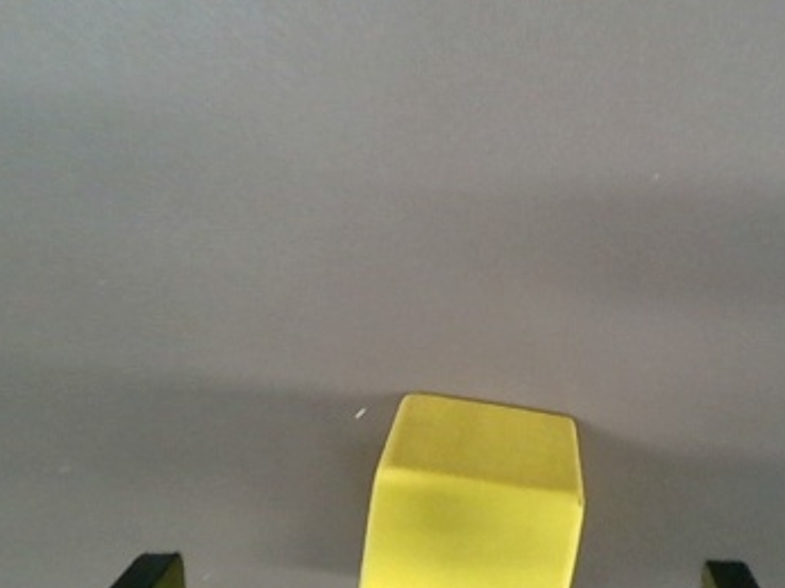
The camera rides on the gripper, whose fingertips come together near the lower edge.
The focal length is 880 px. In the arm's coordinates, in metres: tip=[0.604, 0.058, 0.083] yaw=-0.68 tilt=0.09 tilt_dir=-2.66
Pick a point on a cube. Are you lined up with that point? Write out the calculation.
Cube: pixel (473, 530)
Going straight down, the gripper lands at: (467, 482)
Gap right in the picture ≈ 0.001 m
Gap up in the picture ≈ -0.011 m
Picture right, in the arm's axes = (cos(yaw), sin(yaw)) = (cos(-0.68), sin(-0.68)) = (0.778, -0.629)
Picture up, in the arm's axes = (-sin(yaw), cos(yaw)) = (0.629, 0.778)
Move = gap right × picture right + gap up × picture up = 0.001 × (0.778, -0.629) + (-0.011) × (0.629, 0.778) = (-0.006, -0.009) m
Target = tip + move = (0.604, 0.058) + (-0.006, -0.009) = (0.598, 0.049) m
Length of the move = √((-0.006)² + (-0.009)²) = 0.011 m
Lined up (within 0.02 m)? 0.011 < 0.02, so yes
